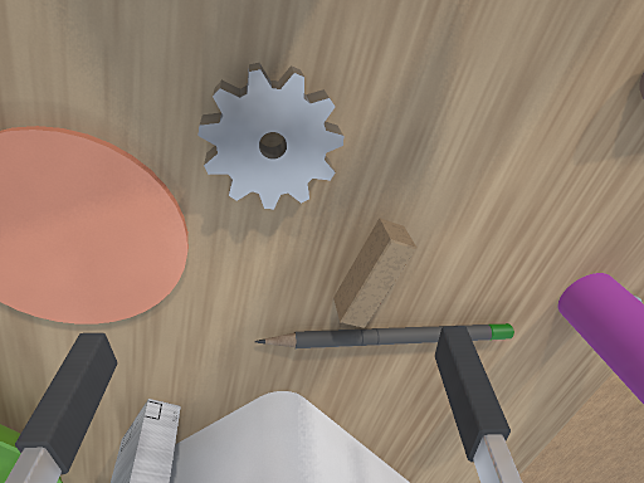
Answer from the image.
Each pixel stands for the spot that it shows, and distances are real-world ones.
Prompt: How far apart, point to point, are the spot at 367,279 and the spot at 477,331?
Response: ~9.1 centimetres

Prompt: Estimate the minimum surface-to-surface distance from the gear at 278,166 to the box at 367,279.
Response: ~3.6 centimetres

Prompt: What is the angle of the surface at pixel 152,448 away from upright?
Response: ~0°

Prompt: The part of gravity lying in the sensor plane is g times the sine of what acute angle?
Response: ~35°

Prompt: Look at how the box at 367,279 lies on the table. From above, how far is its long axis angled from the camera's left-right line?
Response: ~66°

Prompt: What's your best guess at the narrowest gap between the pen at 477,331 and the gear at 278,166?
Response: ~8.1 centimetres

